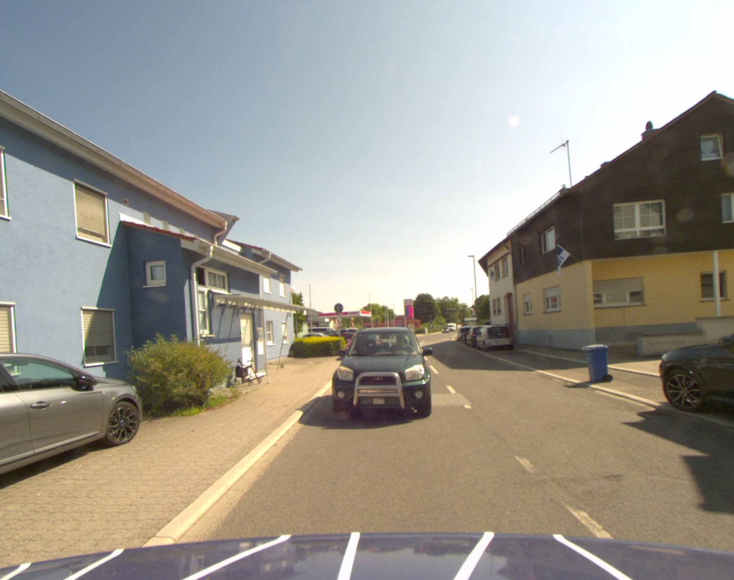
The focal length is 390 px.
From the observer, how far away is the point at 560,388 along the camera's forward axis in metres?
10.3

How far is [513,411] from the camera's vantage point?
7.84m

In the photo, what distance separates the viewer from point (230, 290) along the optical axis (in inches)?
480

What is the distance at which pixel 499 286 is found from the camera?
32323 millimetres

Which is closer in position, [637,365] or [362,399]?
[362,399]

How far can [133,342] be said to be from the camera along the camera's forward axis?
9.61m

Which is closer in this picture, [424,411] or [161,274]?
[424,411]

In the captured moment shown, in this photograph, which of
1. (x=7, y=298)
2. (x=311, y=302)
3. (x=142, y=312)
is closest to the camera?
(x=7, y=298)

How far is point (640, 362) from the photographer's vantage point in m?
13.6

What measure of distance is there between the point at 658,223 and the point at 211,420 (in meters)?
20.3

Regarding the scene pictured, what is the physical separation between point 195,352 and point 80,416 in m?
5.07

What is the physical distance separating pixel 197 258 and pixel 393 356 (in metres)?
5.78

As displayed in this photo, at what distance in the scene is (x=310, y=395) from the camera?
10197 millimetres

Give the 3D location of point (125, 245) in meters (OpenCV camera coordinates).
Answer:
(-6.04, -1.06, 9.84)

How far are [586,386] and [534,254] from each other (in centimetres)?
1527

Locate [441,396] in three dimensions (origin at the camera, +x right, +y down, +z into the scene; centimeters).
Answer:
(186, 269, 970)

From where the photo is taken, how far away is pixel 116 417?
5.26 metres

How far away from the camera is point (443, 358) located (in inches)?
819

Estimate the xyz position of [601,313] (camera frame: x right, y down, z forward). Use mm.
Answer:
(11320, 1221, 19524)

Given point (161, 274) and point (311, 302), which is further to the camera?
point (311, 302)

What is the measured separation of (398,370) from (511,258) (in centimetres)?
2387

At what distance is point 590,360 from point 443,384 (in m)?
3.91

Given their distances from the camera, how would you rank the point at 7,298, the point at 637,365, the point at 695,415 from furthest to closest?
1. the point at 637,365
2. the point at 7,298
3. the point at 695,415
